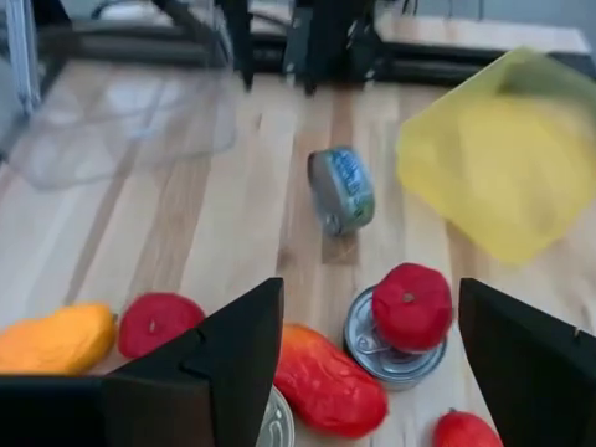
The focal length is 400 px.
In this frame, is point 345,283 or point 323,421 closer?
point 323,421

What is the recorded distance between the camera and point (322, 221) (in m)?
0.425

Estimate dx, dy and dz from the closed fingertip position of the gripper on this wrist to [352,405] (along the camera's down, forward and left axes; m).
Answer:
(0.111, 0.177, -0.018)

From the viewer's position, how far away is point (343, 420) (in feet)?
0.932

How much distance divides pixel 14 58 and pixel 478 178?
0.572 metres

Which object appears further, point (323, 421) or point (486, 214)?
point (486, 214)

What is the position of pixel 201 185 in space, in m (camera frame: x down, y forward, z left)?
(-0.042, 0.460, 0.106)

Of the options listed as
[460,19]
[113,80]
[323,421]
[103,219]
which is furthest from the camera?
[460,19]

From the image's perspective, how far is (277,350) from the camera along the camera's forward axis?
0.099 m

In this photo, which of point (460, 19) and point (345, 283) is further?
point (460, 19)

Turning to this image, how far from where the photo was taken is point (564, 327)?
7.1 centimetres

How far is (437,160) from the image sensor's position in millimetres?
477

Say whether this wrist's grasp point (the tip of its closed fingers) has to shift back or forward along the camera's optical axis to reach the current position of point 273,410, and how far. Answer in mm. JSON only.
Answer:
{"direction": "forward", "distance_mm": 185}

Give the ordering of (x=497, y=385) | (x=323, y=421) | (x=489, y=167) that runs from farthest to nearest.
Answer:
(x=489, y=167) → (x=323, y=421) → (x=497, y=385)

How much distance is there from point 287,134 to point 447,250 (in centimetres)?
23.8

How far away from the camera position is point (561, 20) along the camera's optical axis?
7.331ft

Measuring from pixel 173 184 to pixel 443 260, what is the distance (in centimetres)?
30.4

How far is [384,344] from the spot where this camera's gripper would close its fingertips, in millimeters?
240

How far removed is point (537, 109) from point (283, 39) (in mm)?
370

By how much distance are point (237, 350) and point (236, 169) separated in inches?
16.37

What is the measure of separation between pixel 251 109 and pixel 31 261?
294 mm

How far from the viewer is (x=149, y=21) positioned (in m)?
0.589

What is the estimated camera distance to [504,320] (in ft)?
0.251

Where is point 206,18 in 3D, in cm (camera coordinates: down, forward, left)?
(-26.0, 52.3, 11.4)

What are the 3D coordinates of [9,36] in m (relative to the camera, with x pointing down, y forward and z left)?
(-0.221, 0.509, 0.340)

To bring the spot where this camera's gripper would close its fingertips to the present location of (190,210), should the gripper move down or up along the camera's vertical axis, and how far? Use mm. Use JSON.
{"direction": "up", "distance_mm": 33}

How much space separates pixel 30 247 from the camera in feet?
1.375
